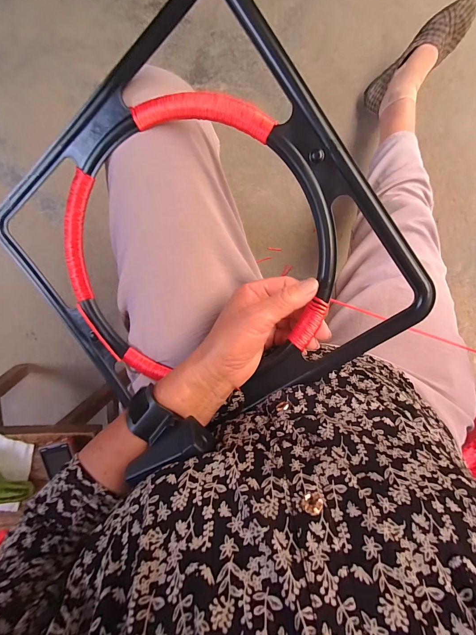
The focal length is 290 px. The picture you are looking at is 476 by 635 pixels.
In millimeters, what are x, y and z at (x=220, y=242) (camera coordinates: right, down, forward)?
(-16, -80, 309)

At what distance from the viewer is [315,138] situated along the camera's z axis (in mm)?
232

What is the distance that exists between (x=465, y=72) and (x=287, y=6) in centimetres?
51.8

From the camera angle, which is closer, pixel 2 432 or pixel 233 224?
pixel 233 224

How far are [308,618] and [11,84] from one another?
1.112 meters

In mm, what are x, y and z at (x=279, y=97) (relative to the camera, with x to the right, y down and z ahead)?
(116, -591, 768)

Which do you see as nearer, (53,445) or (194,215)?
(194,215)

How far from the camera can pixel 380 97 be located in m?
0.699

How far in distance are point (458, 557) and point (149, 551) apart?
16.5 cm

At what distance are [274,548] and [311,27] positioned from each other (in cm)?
108.0

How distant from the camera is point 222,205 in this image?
1.025ft

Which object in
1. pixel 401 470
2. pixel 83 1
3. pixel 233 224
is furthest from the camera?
pixel 83 1

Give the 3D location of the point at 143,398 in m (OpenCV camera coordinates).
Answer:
(-0.082, 0.072, 0.269)

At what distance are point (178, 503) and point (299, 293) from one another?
173 millimetres

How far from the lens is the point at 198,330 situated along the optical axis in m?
0.312

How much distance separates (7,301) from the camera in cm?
84.7

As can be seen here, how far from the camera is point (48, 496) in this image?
27.0 cm

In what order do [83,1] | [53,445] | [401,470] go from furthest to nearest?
[83,1] → [53,445] → [401,470]

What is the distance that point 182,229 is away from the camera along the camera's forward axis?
0.289 metres

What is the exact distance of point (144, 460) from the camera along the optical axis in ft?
0.799

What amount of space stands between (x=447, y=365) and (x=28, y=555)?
0.465m

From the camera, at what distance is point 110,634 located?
0.487 feet

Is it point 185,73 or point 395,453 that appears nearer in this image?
point 395,453
